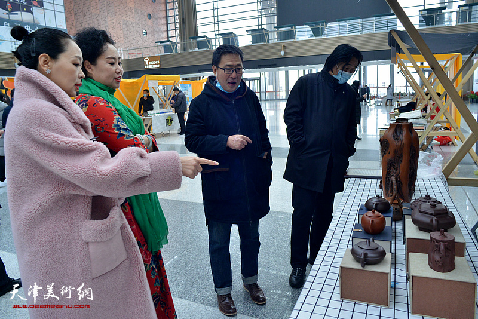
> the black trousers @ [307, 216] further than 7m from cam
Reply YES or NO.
NO
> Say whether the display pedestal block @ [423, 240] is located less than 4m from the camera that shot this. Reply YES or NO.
YES
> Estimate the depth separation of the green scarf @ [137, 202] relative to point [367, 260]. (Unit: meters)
Compared with point [367, 260], the green scarf @ [137, 202] is farther from the lens by 0.40m.
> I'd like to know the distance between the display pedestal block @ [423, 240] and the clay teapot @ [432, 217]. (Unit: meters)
In the real scene, the display pedestal block @ [423, 240] and the clay teapot @ [432, 217] are separated by 0.12m, point to point.
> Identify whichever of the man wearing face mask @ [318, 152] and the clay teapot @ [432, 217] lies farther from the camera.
Measured from the camera, the farther of the man wearing face mask @ [318, 152] and the clay teapot @ [432, 217] is the man wearing face mask.
